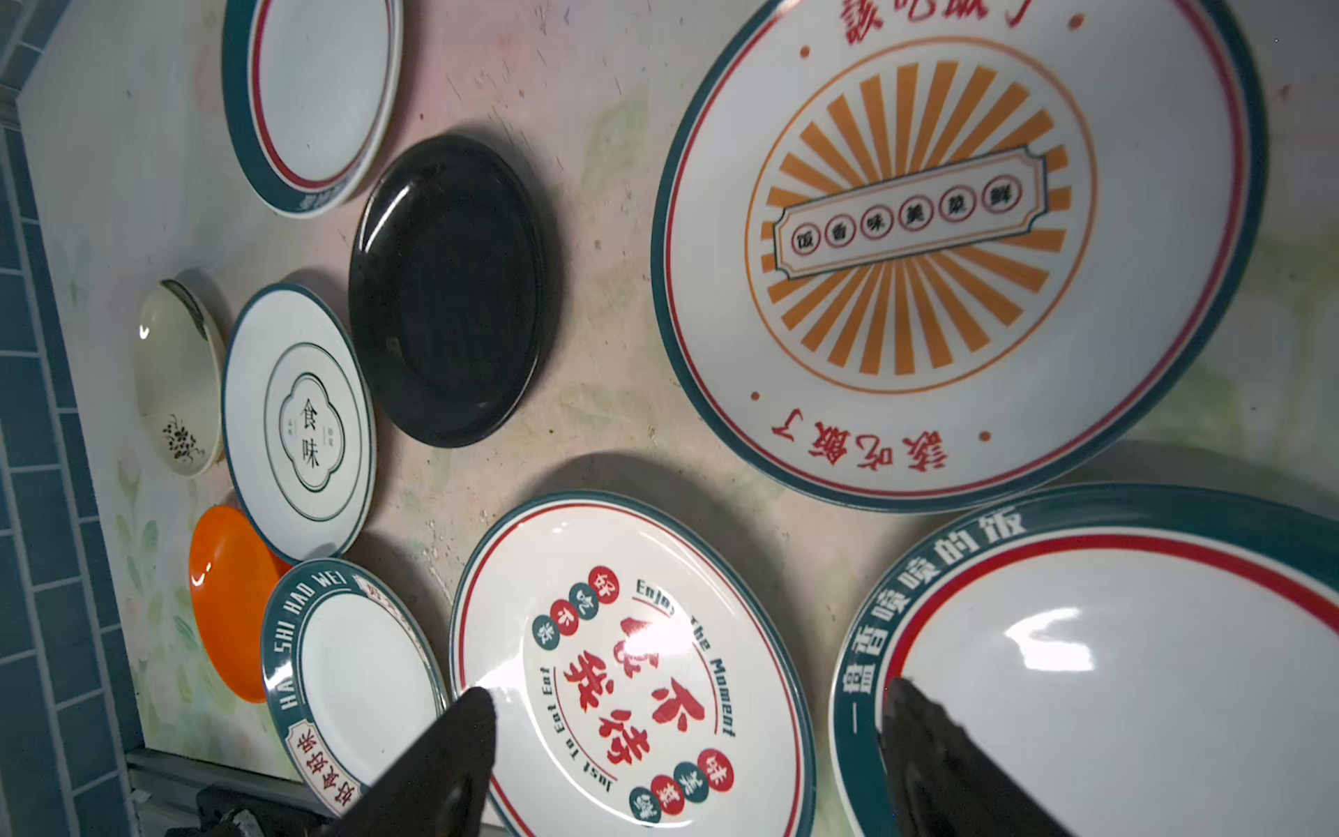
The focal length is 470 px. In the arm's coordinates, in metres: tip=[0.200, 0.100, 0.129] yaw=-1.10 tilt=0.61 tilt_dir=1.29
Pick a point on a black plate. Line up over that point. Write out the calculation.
Black plate: pixel (448, 268)
Where the gripper would land: (804, 544)
Error right in the image ≈ -0.195 m
Error up in the image ≈ 0.128 m
Image right, in the arm's axes = (cos(yaw), sin(yaw)) = (cos(-1.10), sin(-1.10)) = (0.454, -0.891)
Image up, in the arm's axes = (-sin(yaw), cos(yaw)) = (0.891, 0.454)
Move = error right × image right + error up × image up = -0.195 × (0.454, -0.891) + 0.128 × (0.891, 0.454) = (0.026, 0.232) m
Goal = tip + move = (0.200, 0.100) + (0.026, 0.232) = (0.226, 0.332) m
Length of the move = √(0.026² + 0.232²) = 0.233 m
Lined up before the move (within 0.02 m)? 0.233 ≥ 0.02, so no
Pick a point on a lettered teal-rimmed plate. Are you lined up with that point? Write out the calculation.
Lettered teal-rimmed plate: pixel (1113, 626)
Where the gripper would land: (804, 544)
Error right in the image ≈ 0.104 m
Error up in the image ≈ -0.015 m
Image right, in the arm's axes = (cos(yaw), sin(yaw)) = (cos(-1.10), sin(-1.10)) = (0.454, -0.891)
Image up, in the arm's axes = (-sin(yaw), cos(yaw)) = (0.891, 0.454)
Move = error right × image right + error up × image up = 0.104 × (0.454, -0.891) + (-0.015) × (0.891, 0.454) = (0.034, -0.099) m
Goal = tip + move = (0.200, 0.100) + (0.034, -0.099) = (0.234, 0.001) m
Length of the move = √(0.034² + (-0.099)²) = 0.105 m
Lined up (within 0.02 m)? 0.105 ≥ 0.02, so no
